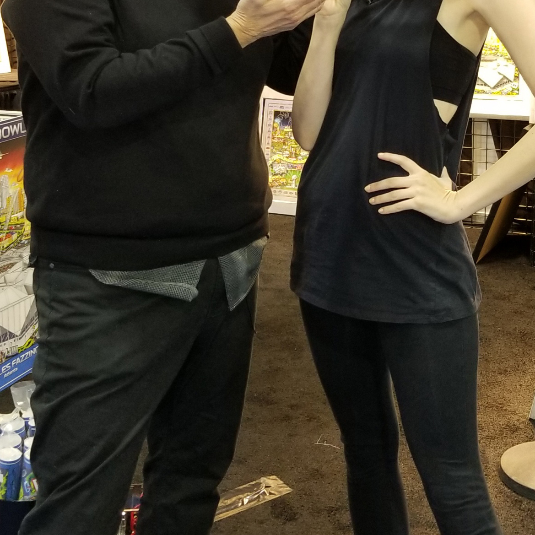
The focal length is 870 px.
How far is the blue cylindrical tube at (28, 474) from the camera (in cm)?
178.9
